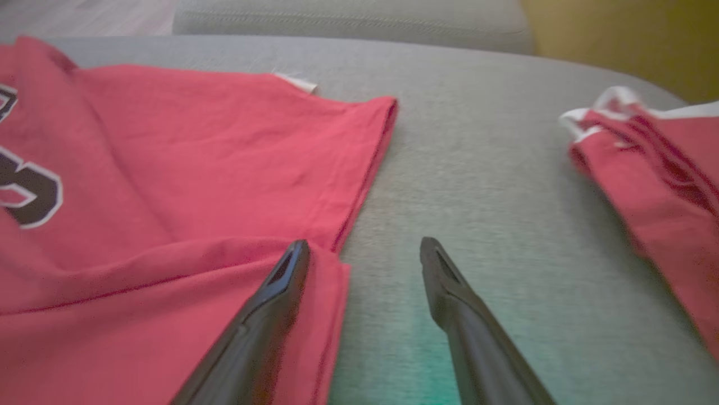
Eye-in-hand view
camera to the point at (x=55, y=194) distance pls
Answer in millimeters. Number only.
118

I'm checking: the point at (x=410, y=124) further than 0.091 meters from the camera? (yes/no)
yes

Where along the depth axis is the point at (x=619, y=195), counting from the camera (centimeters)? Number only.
11.5

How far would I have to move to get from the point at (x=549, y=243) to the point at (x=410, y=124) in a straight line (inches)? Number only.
4.0

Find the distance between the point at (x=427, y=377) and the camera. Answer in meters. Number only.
0.098

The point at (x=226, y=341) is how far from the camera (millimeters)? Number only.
67

